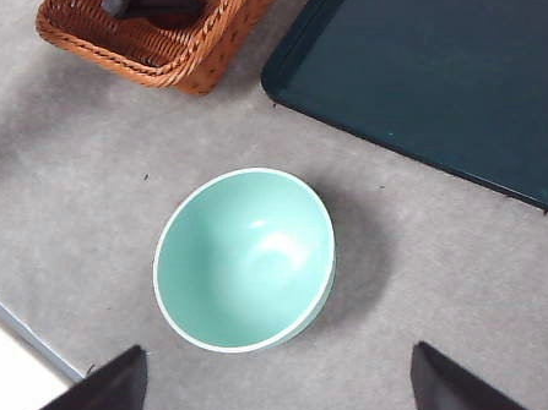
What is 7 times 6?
It's 42.

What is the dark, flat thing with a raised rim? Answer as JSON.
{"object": "tray"}

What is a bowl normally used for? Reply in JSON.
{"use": "holding food or liquids"}

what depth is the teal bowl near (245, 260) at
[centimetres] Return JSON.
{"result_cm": 39.6}

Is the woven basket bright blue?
No, the woven basket is orange-brown.

